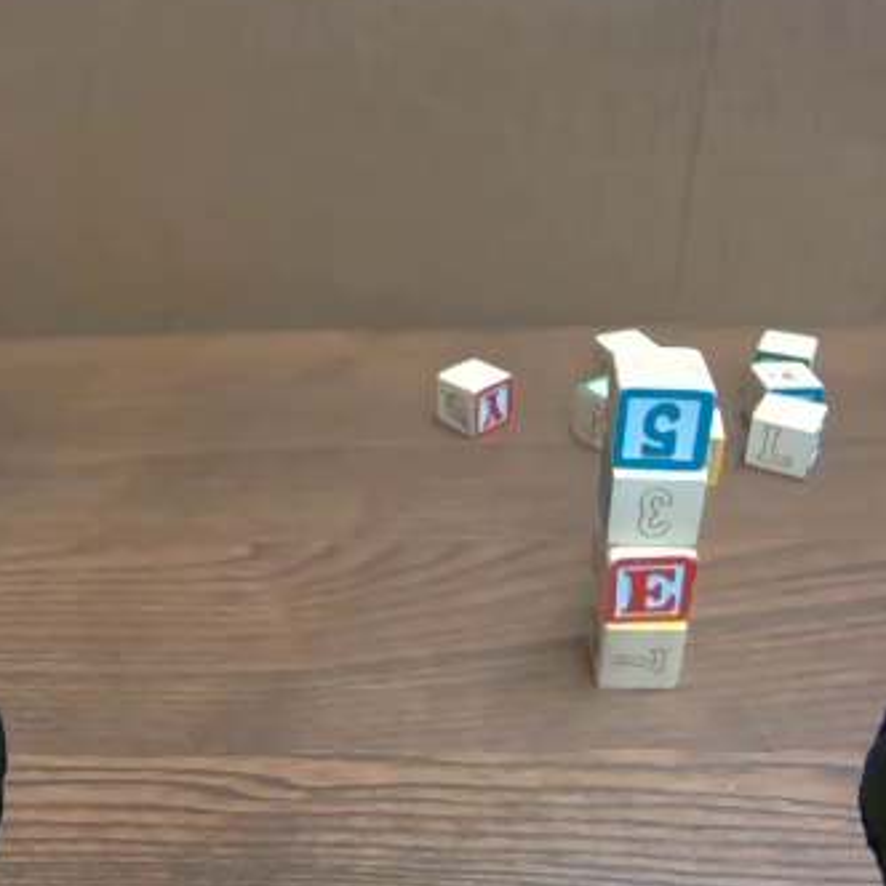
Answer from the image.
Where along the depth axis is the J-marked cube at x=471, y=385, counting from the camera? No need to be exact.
The J-marked cube at x=471, y=385 lies at roughly 47 cm from the camera.
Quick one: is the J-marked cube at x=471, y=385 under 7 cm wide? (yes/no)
yes
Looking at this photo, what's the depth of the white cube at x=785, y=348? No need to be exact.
The camera sees the white cube at x=785, y=348 at a depth of 50 cm.
